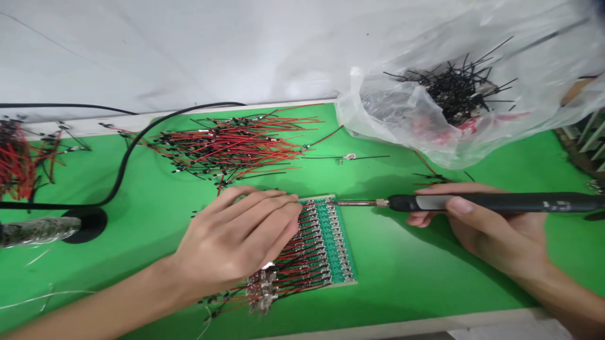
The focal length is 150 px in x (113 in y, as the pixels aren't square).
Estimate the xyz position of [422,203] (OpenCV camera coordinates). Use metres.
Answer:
(0.111, 0.040, 0.139)

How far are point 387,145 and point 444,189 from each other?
0.328ft

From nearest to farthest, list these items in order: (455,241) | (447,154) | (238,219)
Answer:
(238,219) → (447,154) → (455,241)

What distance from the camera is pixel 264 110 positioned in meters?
0.21

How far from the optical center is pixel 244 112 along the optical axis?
21.4 centimetres

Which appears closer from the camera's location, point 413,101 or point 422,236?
point 413,101

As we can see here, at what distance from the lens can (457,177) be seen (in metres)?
0.20

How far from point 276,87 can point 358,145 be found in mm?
165

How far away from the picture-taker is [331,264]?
0.17m

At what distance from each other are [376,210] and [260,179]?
15.9 centimetres

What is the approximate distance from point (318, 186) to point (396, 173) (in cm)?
10.9

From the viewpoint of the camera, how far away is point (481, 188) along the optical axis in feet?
0.45

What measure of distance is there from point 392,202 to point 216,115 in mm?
266

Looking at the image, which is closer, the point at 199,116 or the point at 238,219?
the point at 238,219

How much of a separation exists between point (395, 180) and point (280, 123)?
7.39 inches

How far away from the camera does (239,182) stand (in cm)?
19.8

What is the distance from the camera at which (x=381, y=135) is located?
0.14 m

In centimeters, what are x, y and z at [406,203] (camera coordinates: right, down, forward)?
(9.9, 4.1, 14.4)

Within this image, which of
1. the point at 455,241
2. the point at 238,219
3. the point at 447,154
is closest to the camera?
the point at 238,219

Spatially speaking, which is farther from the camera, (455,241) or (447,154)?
(455,241)

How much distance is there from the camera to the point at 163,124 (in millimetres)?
215

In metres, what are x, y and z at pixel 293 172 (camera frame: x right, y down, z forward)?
(-0.012, 0.002, 0.201)

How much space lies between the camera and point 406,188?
0.20m
